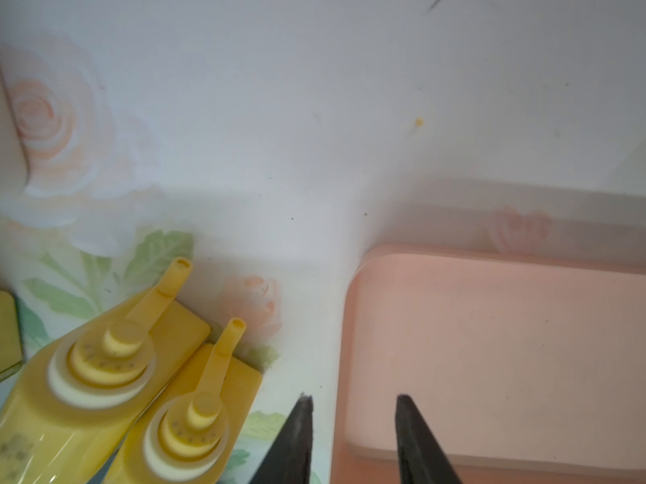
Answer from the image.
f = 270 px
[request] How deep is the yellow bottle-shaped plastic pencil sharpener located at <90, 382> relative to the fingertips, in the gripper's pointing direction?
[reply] 12 millimetres or so.
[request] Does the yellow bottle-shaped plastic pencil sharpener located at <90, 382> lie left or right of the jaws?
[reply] Going by the photo, left.
